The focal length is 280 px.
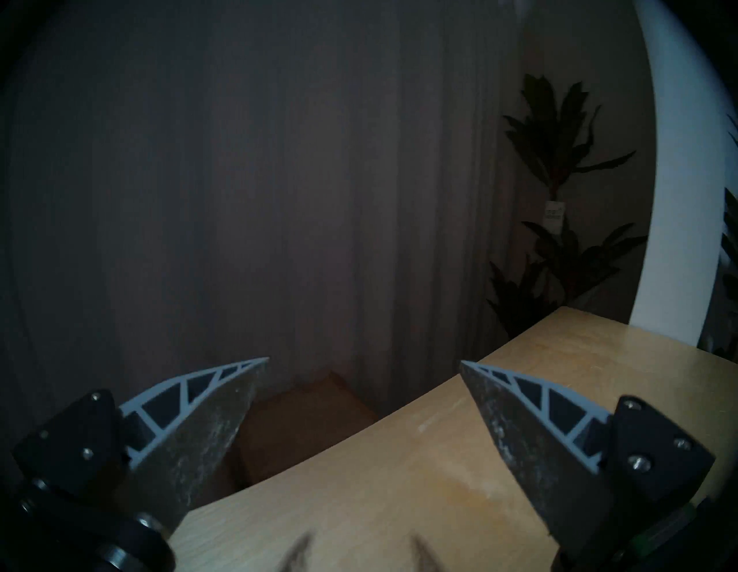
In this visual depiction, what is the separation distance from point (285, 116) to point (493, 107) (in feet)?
3.098

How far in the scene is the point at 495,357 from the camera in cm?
52.6

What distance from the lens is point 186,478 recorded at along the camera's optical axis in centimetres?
6.4

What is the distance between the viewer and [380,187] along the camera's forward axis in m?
0.886

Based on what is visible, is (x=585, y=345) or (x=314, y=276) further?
(x=314, y=276)

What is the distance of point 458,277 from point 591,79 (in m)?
1.150

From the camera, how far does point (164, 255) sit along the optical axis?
0.601m

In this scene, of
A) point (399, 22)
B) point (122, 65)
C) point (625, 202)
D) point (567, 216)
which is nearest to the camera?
point (122, 65)

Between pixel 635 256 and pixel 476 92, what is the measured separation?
980 mm

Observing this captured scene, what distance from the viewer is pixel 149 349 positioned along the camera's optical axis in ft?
2.035

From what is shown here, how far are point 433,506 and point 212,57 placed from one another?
926 mm

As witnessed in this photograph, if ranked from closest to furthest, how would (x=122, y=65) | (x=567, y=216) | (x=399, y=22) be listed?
(x=122, y=65)
(x=399, y=22)
(x=567, y=216)

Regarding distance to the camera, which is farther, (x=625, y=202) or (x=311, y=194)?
(x=625, y=202)

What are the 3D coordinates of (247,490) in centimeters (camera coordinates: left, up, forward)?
(12.1, -21.3, 25.9)

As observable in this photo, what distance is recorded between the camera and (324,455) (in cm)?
31.1

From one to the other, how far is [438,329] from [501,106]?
105.3cm

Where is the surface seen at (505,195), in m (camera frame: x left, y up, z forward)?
(-0.686, 0.432, 1.317)

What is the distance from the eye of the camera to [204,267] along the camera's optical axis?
26.74 inches

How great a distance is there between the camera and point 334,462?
0.994ft

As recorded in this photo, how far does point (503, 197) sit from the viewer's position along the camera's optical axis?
131.6 centimetres

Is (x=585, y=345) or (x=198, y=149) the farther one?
(x=198, y=149)

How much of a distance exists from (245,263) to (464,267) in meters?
0.916

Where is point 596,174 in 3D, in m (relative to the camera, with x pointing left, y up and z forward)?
(-1.068, 0.505, 1.125)
